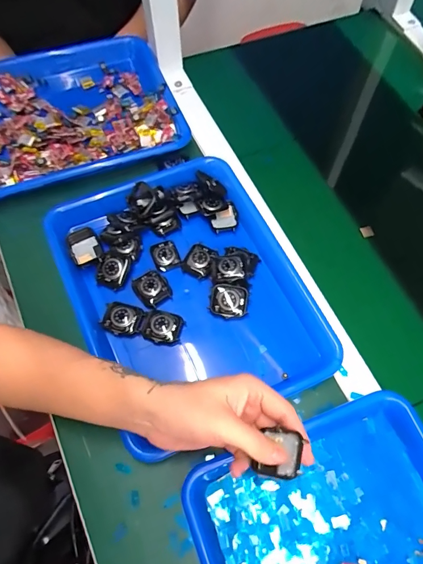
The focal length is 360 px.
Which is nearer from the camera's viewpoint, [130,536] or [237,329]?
[130,536]

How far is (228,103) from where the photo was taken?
0.813 m

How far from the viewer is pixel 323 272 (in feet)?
3.550

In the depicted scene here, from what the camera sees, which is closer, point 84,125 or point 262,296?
point 262,296

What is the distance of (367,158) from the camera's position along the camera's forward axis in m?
0.933

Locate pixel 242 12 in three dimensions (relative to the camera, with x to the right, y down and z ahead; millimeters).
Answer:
(126, -957, 1526)

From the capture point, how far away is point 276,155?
971 mm

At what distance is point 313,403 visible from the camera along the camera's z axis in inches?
15.11

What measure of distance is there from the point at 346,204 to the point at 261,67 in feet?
1.375

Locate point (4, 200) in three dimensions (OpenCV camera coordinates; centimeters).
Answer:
(-26.7, -9.6, 51.0)

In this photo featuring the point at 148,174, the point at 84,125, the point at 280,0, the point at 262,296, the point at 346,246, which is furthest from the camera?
the point at 280,0

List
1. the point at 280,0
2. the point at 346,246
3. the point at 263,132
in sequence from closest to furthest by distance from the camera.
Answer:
the point at 263,132
the point at 346,246
the point at 280,0

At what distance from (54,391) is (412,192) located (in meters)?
0.920

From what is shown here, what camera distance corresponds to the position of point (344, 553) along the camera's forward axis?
0.966 feet

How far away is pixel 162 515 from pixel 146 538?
0.96 inches

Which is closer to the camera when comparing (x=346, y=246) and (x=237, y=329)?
(x=237, y=329)

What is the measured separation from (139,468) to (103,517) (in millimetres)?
55

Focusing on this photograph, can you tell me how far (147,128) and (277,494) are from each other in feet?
1.618

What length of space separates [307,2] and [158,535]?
5.847ft

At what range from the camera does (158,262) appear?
1.512 feet

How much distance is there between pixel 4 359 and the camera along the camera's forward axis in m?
0.325

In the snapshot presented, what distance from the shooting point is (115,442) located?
1.163ft

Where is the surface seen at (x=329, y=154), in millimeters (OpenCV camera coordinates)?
(304, -305, 972)
